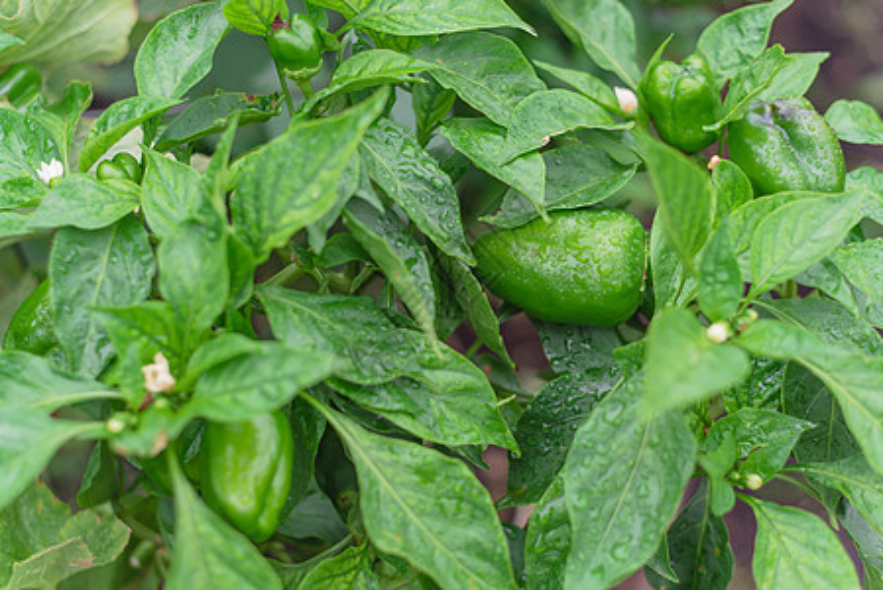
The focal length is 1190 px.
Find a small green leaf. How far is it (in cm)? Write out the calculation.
Pixel: (482, 71)
Endpoints: (421, 48), (543, 89)
Apparent size = sqrt((543 - 421)**2 + (89 - 48)**2) = 129 px
Actual size ~ 6.7 cm
Depth = focal length * actual size / apparent size = 1190 * 6.7 / 129 = 61.8 cm
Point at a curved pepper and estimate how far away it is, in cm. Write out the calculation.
Pixel: (569, 266)
Endpoints: (478, 264), (642, 266)
Apparent size = sqrt((642 - 478)**2 + (266 - 264)**2) = 164 px
Actual size ~ 8.3 cm
Depth = focal length * actual size / apparent size = 1190 * 8.3 / 164 = 60.2 cm
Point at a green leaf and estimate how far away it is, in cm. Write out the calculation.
Pixel: (392, 366)
Endpoints: (260, 288), (516, 445)
Apparent size = sqrt((516 - 260)**2 + (445 - 288)**2) = 300 px
Actual size ~ 13.7 cm
Depth = focal length * actual size / apparent size = 1190 * 13.7 / 300 = 54.3 cm
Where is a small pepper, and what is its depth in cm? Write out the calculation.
Pixel: (248, 471)
Endpoints: (248, 535), (250, 419)
Apparent size = sqrt((250 - 248)**2 + (535 - 419)**2) = 116 px
Actual size ~ 4.9 cm
Depth = focal length * actual size / apparent size = 1190 * 4.9 / 116 = 50.3 cm
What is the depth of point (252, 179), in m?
0.503
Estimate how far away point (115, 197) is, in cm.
54.2
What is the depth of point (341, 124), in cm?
47.9
